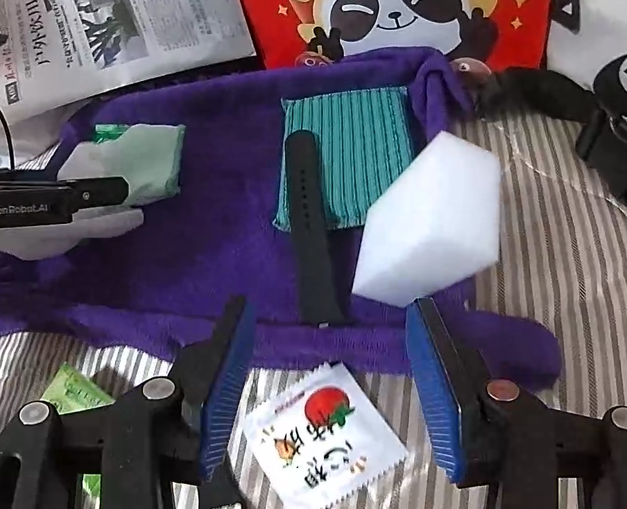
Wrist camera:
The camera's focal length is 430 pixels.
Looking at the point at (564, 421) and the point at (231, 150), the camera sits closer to the point at (564, 421).
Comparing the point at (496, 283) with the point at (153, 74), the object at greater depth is the point at (153, 74).
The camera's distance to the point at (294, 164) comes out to 0.264 meters.
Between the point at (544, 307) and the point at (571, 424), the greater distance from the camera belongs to the point at (544, 307).
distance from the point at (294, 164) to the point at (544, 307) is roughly 0.172 meters
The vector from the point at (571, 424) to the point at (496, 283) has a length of 0.159 meters.
